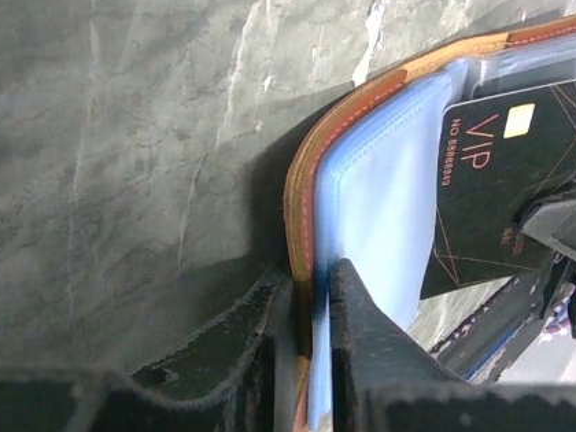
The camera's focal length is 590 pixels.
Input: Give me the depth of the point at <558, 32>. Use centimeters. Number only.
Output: 17.7
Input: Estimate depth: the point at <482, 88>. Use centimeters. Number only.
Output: 16.7
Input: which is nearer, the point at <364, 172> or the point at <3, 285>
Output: point at <3, 285>
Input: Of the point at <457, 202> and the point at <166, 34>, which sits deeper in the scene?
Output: point at <457, 202>
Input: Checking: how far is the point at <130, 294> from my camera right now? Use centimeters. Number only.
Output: 11.8
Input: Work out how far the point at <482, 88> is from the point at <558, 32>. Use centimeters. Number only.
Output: 3.7
